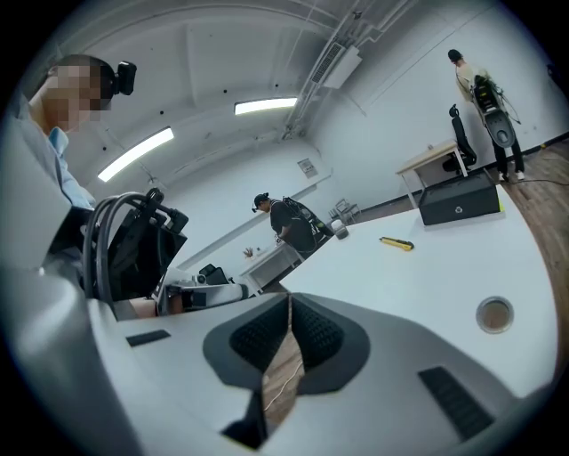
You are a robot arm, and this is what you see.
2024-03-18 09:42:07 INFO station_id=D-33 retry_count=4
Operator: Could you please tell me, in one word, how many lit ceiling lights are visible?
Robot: Two
Operator: what's the real distance the spot at <253, 232> to the spot at <380, 160>
Measure in m.
Robot: 3.30 metres
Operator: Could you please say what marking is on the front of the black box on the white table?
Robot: A small white symbol
Operator: For the log: distance between the knife located at <395, 243> and the spot at <304, 264>, in m?
Robot: 0.50 metres
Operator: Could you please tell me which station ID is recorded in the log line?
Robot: D-33
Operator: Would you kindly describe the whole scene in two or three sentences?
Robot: This is a wide, tilted view of a white-walled room with a wooden floor, where people wearing head-mounted gear are standing near tables. A white table close to the camera holds a black box, a yellow cutter and a round object. The dark jaws of a gripper are in the foreground.
